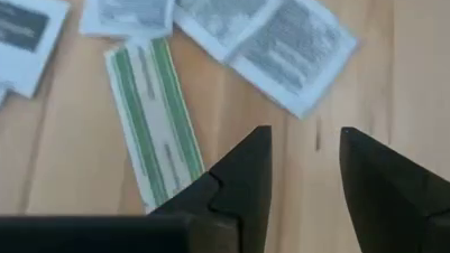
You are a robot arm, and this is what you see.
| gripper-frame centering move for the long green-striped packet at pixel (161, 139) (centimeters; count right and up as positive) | (-6.5, -3.6) |
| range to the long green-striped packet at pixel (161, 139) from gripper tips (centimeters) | 9.7 |
